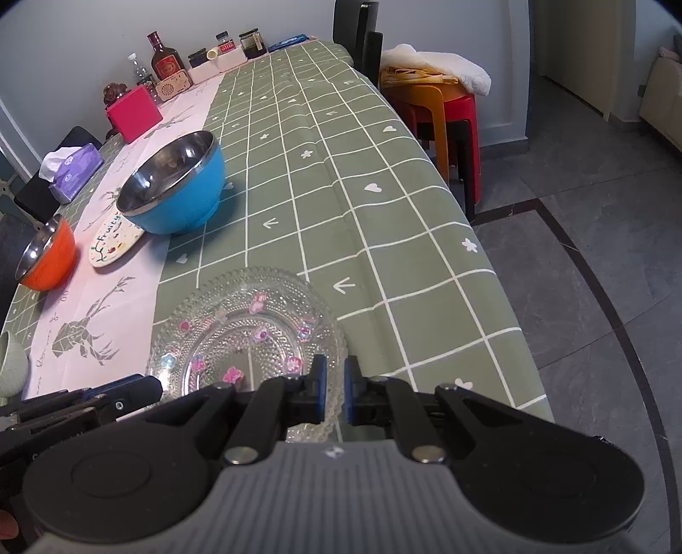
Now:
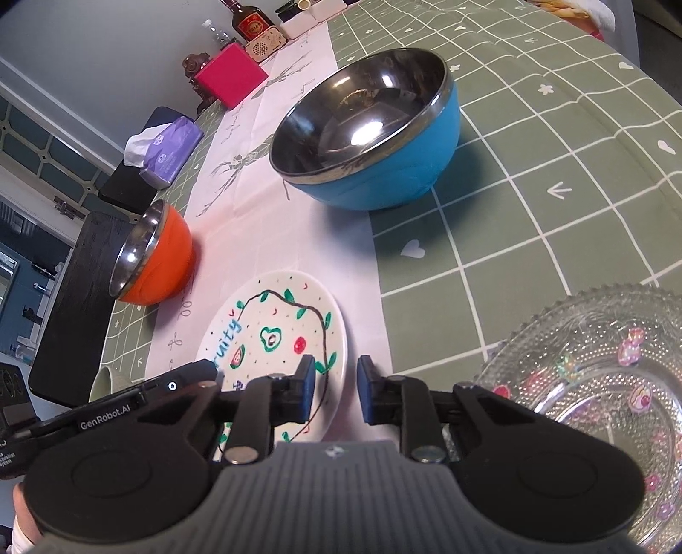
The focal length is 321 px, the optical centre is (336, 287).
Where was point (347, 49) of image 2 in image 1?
[218, 108]
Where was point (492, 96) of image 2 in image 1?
[272, 160]
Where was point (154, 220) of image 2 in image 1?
[52, 229]
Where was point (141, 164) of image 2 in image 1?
[51, 179]
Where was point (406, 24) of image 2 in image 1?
[266, 91]
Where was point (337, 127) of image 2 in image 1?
[161, 182]
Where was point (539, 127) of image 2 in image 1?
[283, 182]
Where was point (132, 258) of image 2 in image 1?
[33, 255]
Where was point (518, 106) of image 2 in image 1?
[282, 167]
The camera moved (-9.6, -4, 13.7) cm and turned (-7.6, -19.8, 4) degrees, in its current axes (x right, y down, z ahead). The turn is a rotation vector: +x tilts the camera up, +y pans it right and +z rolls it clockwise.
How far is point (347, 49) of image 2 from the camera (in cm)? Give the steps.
Match in image 1: (218, 108)
Lens distortion: too large to triangulate
Depth ≈ 42.0 cm
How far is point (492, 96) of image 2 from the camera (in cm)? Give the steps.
Match in image 1: (272, 160)
Lens distortion: too large to triangulate
Depth ≈ 20.4 cm
